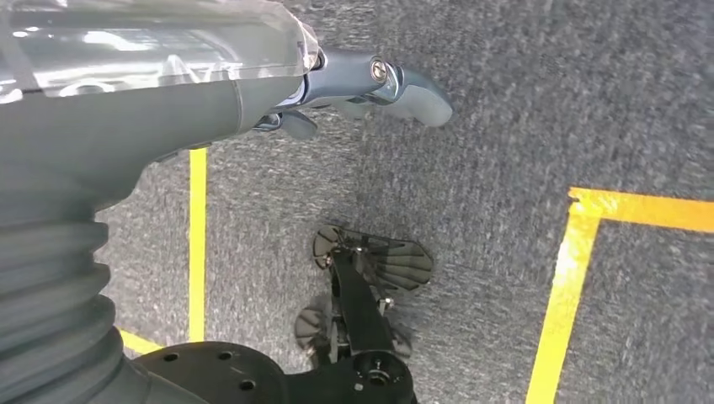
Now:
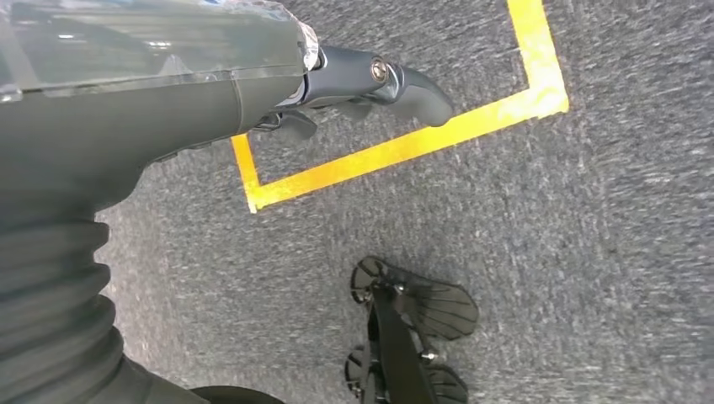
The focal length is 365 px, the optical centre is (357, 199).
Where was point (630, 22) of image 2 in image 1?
out of view
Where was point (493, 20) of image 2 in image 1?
out of view
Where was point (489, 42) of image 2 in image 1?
out of view
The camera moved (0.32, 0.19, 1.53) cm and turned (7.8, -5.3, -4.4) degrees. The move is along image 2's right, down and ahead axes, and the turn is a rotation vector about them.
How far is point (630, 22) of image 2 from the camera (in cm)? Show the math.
In image 1: out of view, so can't triangulate
Depth by eye ≈ 18.3 cm
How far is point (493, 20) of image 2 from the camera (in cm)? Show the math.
In image 1: out of view, so can't triangulate
Depth by eye ≈ 20.3 cm
